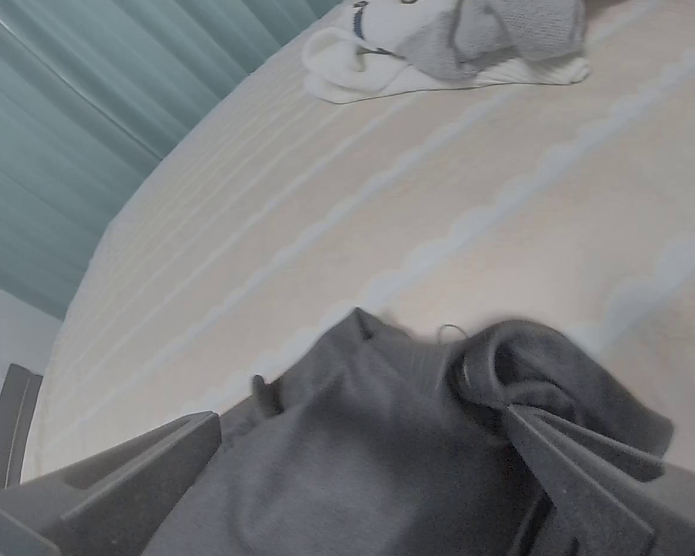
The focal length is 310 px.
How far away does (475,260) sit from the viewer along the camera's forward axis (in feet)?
0.445

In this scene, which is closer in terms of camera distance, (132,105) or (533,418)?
(533,418)

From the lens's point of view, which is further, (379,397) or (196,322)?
(196,322)

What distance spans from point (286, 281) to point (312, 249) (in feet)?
0.094

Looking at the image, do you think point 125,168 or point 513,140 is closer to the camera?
point 513,140

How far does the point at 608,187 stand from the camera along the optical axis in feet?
0.360

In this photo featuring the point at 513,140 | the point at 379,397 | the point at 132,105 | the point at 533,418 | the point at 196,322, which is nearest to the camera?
the point at 533,418

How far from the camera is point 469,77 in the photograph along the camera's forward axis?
18.9 cm

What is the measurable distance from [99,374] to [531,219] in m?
0.532

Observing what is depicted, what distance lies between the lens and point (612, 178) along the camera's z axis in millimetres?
110

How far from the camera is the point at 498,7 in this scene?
0.418 ft

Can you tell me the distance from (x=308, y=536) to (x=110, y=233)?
130.8 cm

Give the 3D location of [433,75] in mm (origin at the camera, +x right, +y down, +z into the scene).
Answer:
(67, -157, 205)

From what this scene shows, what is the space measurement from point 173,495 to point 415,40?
0.289 m

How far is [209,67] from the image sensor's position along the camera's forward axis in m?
1.098

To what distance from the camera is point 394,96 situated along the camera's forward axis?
25.1 centimetres

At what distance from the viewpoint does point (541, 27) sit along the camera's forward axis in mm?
122

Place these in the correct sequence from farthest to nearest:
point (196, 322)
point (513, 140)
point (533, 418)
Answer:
point (196, 322), point (513, 140), point (533, 418)

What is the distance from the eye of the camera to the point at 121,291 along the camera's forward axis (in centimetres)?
47.0

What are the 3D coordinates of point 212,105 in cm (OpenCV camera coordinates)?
(-62.7, -78.8, 122.4)

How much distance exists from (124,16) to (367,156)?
1462mm

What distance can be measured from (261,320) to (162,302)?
0.650 ft

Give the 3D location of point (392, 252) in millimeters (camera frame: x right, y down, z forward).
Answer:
(25, -14, 167)
